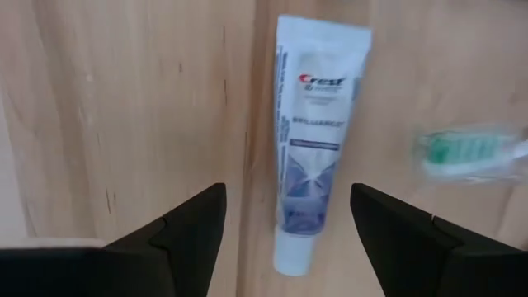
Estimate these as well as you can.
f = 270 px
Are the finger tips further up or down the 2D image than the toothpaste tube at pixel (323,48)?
down

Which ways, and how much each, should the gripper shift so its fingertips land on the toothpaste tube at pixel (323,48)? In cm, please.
1.1 right, 5.7 up and 1.0 forward

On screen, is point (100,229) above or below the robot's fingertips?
below

